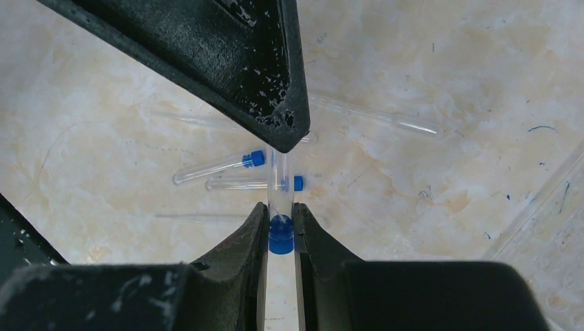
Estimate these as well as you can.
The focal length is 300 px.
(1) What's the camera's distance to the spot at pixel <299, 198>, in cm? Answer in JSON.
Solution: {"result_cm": 25.4}
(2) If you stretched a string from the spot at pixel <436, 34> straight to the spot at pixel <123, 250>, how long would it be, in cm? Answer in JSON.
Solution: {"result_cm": 33.3}
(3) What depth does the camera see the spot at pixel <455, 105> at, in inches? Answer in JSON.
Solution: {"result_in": 9.3}
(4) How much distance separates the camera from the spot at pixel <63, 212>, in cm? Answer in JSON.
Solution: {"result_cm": 28.5}
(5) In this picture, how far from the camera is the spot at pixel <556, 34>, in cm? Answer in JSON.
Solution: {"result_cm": 22.8}
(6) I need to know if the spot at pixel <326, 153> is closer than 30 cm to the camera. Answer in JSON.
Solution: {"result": true}
